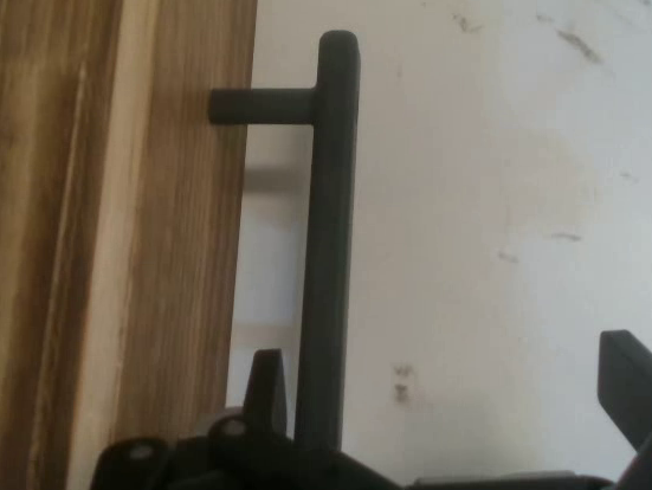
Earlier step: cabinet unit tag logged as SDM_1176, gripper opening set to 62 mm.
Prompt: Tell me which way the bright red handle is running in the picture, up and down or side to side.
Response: Up and down, but it's black, not red.

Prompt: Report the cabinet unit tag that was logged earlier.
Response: SDM_1176

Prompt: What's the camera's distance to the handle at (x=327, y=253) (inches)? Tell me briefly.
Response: About 10.4 inches from the camera.

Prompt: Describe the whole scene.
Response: A long dark bar handle with a short post near its top runs up and down the view, close to a brown wood-grain surface on the left. To the right is a pale, off-white surface with scattered dark scuffs and smudges. Black gripper parts show along the bottom and at the right edge.

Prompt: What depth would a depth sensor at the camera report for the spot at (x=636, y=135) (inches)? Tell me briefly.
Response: 12.2 inches, roughly.

